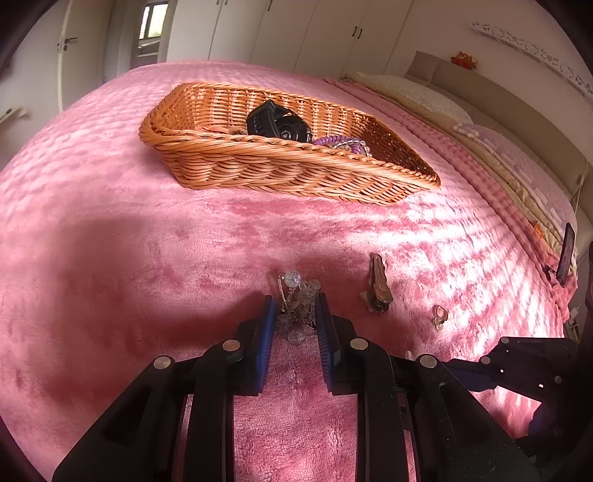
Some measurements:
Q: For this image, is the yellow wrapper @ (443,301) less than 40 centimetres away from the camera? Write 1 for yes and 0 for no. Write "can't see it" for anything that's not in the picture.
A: can't see it
Q: the spot at pixel (408,88) vs the spot at pixel (306,89), which is further away
A: the spot at pixel (408,88)
Q: Given the spot at pixel (150,306) and the spot at pixel (157,91), return the one closer to the camera.
A: the spot at pixel (150,306)
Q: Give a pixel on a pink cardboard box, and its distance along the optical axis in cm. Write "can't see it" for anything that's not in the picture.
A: can't see it
Q: Can you estimate how far the wicker basket @ (281,167) is from the spot at pixel (284,145)? Write "can't see it" for anything that's not in the picture.
A: roughly 2.5 centimetres
